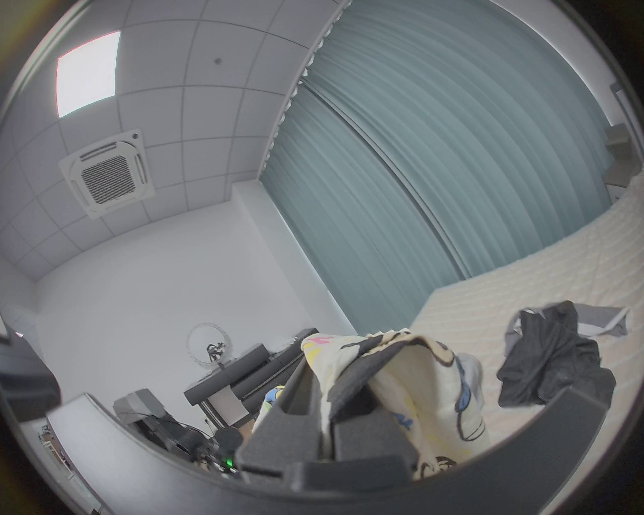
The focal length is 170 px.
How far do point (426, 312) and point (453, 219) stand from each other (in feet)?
2.295

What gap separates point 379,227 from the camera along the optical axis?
5.020 feet

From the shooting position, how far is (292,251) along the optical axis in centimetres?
241.2

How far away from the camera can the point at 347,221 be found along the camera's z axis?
176.2cm

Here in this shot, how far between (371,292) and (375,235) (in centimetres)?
67.1

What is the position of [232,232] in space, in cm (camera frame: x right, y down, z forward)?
(-134.4, -37.1, 242.5)

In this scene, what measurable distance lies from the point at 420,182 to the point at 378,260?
817 millimetres

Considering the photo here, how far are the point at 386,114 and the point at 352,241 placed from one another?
1.218 metres

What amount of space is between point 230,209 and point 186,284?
4.469ft

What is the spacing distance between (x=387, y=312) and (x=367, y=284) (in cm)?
40.0

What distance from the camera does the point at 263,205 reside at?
249.1 cm

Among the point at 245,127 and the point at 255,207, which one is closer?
the point at 245,127

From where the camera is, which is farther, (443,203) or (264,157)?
(264,157)

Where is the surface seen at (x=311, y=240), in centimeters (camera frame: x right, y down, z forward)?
(-13.9, -22.5, 228.7)

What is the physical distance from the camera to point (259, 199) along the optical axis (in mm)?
2508

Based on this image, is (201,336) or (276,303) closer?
(201,336)

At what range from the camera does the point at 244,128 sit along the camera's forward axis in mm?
1684

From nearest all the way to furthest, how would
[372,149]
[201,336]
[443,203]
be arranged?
[443,203], [372,149], [201,336]

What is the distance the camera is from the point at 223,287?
205.1cm

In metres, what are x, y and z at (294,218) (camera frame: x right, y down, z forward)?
(-0.374, -0.548, 2.367)

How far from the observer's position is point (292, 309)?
231.0 cm

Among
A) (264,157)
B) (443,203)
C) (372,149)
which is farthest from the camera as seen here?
(264,157)

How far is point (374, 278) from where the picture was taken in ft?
5.841
